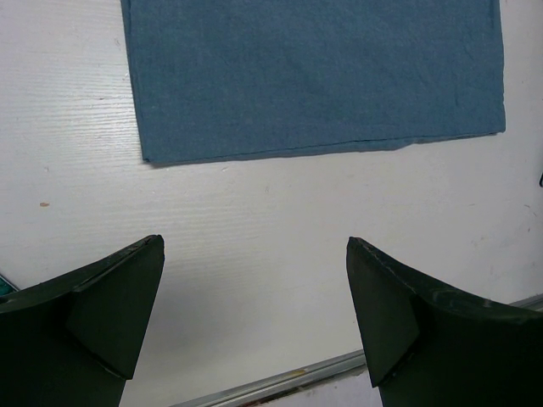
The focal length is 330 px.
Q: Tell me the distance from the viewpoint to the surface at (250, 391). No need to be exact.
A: around 35 cm
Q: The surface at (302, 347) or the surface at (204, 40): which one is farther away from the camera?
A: the surface at (302, 347)
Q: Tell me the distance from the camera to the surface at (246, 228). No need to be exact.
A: around 34 cm
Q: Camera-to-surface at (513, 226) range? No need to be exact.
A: around 49 cm
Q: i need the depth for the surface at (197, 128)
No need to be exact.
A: around 31 cm
